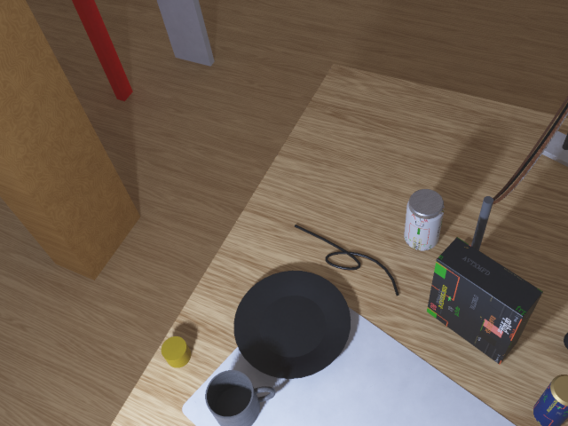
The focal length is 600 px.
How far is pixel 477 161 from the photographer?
142.9cm

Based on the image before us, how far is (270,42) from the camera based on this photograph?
280.9cm

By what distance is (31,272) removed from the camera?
86.28 inches

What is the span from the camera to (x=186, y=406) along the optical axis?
115.8cm

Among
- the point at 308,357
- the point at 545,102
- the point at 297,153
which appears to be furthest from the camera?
the point at 545,102

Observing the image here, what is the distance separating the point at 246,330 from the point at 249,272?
14.7cm

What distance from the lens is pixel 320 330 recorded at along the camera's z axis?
121.4 centimetres

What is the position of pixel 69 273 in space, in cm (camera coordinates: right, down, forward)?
(-77.8, 22.1, 217.1)

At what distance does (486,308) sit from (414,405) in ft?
0.769

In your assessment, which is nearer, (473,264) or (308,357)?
(473,264)

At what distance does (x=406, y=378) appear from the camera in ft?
3.746

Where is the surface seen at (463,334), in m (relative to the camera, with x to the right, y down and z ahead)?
(0.351, 0.237, 1.163)

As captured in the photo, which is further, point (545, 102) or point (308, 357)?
point (545, 102)

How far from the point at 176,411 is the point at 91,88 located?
198.5cm

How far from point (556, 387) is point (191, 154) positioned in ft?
5.799

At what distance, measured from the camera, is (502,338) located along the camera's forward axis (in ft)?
3.489

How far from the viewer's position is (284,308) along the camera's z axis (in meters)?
1.252

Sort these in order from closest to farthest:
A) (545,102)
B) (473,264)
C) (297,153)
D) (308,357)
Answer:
(473,264) < (308,357) < (297,153) < (545,102)

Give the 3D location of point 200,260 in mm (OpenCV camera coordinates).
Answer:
(-301, 170, 2142)

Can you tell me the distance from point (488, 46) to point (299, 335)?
192.9 centimetres

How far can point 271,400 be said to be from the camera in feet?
3.760

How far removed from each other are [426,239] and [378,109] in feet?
1.477

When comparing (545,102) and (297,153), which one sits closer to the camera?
(297,153)
